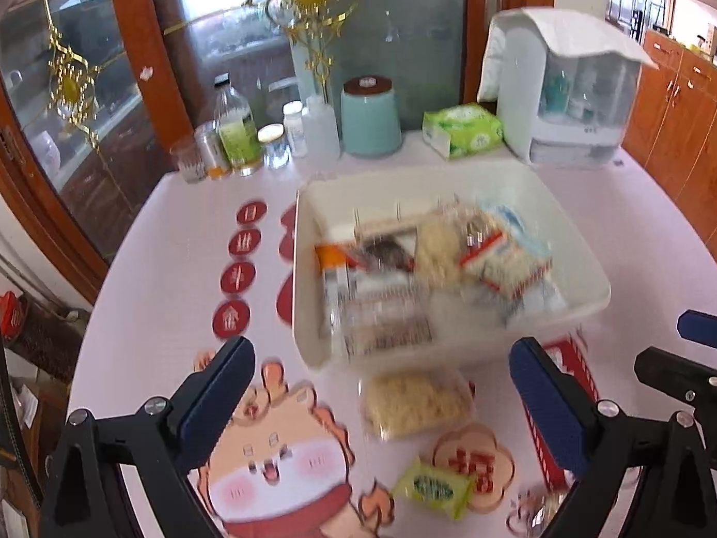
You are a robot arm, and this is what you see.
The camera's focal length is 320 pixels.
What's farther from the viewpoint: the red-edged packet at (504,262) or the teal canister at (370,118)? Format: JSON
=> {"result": "teal canister"}
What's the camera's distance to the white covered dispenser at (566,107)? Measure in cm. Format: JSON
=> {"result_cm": 44.7}
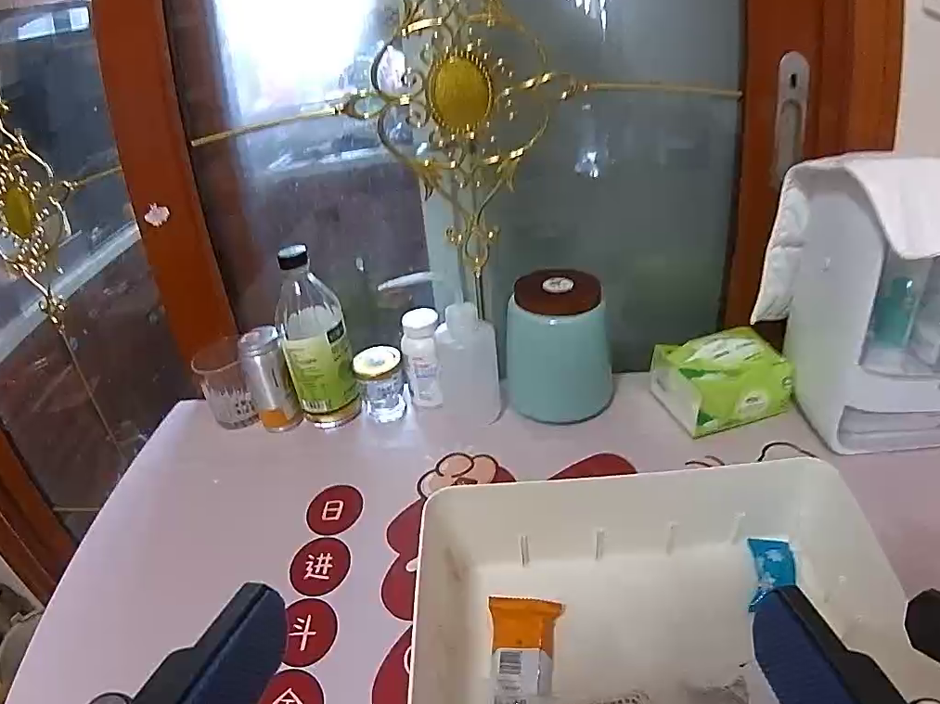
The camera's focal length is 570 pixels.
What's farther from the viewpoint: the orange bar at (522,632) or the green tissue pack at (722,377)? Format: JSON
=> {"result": "green tissue pack"}
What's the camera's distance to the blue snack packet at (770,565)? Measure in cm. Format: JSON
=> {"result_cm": 41.2}
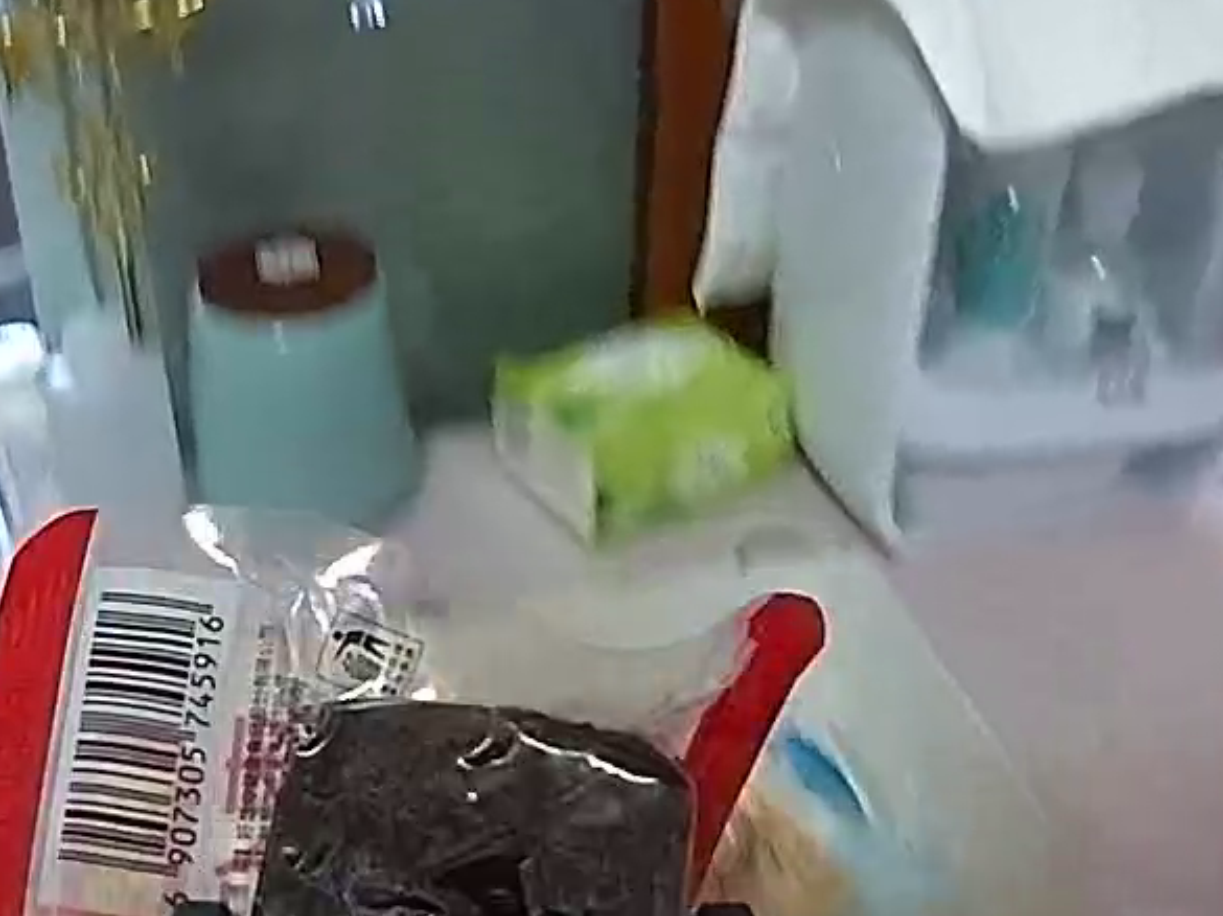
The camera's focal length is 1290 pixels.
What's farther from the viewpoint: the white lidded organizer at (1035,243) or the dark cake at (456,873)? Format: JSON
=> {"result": "white lidded organizer"}
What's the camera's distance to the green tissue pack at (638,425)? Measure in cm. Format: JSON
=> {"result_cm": 62.2}
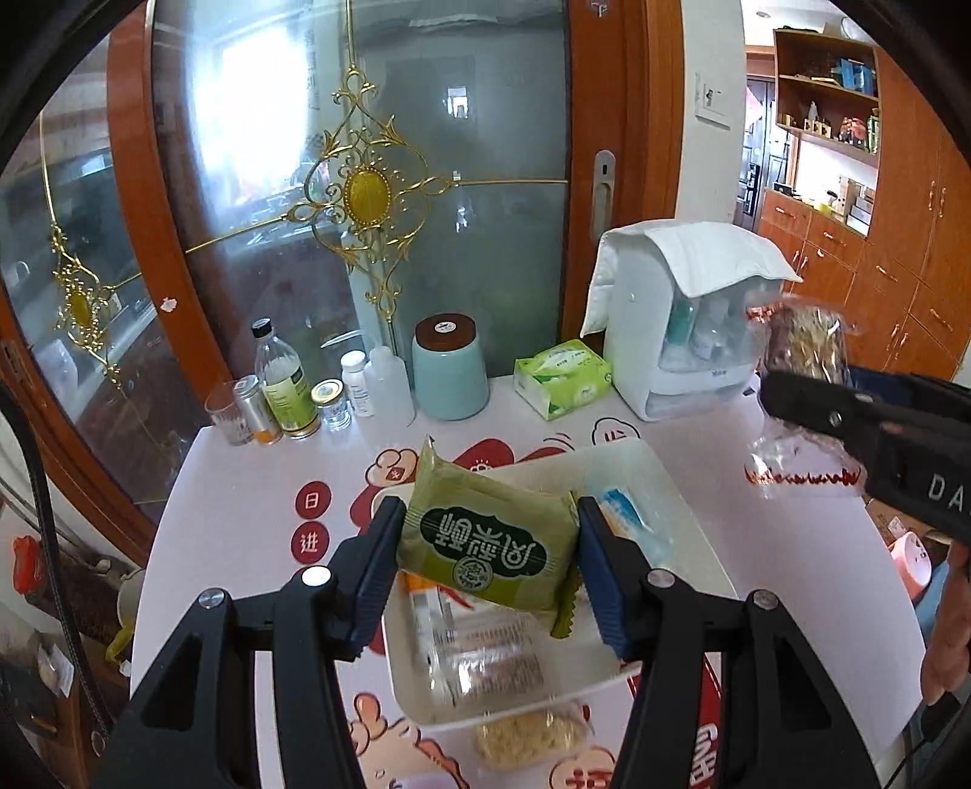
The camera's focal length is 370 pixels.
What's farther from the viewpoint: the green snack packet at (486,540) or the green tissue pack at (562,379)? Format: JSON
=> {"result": "green tissue pack"}
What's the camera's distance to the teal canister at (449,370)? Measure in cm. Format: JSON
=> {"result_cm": 51.2}
